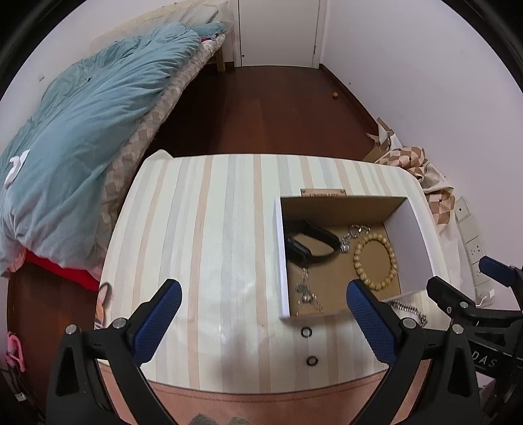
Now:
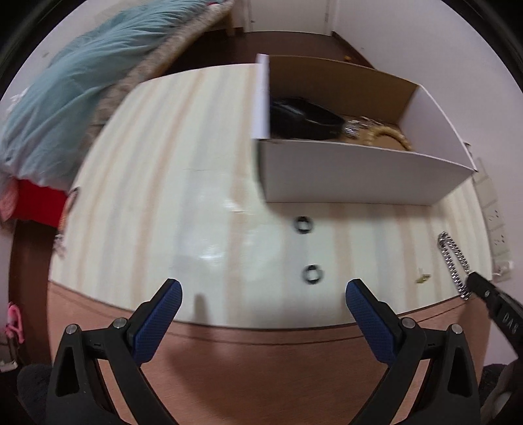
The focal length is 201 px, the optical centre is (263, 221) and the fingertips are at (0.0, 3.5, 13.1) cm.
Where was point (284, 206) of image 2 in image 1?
[293, 320]
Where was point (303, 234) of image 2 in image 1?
[306, 337]
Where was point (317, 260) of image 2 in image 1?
[314, 353]
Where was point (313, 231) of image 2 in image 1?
[312, 335]
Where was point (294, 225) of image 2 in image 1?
[300, 332]
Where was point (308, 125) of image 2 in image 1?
[312, 258]
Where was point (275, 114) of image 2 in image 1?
[288, 251]
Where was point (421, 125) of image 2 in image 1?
[403, 237]
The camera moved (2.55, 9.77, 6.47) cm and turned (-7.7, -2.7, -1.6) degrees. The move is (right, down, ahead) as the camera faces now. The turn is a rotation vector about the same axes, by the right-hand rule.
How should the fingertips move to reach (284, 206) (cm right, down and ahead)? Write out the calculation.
In image 1: (293, 320)
Lens distortion: too large to triangulate
Depth ≈ 15.7 cm
Right of the camera = (x − centre x) × depth ÷ focal length = (284 − 263) × 15.7 ÷ 201 = 1.6 cm
Down from the camera = (y − centre y) × depth ÷ focal length = (206 − 221) × 15.7 ÷ 201 = -1.2 cm
Offset = (right, down, depth) − fingertips = (1.6, -1.2, 15.7) − (0.0, 3.5, 13.1) = (1.6, -4.7, 2.6) cm
Would closing now pinch that exact spot? no
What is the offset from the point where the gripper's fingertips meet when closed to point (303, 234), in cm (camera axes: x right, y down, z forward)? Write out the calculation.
In image 1: (306, 337)
Lens distortion: too large to triangulate
Depth ≈ 14.8 cm
Right of the camera = (x − centre x) × depth ÷ focal length = (303 − 263) × 14.8 ÷ 201 = 2.9 cm
Down from the camera = (y − centre y) × depth ÷ focal length = (234 − 221) × 14.8 ÷ 201 = 1.0 cm
Offset = (right, down, depth) − fingertips = (2.9, 1.0, 14.8) − (0.0, 3.5, 13.1) = (2.9, -2.5, 1.7) cm
Would closing now pinch that exact spot? no
